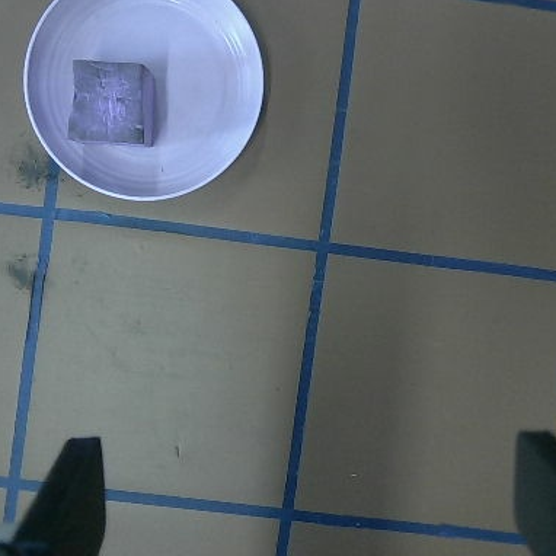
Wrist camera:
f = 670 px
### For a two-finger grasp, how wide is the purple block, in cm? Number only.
6.3

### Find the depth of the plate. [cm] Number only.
58.1

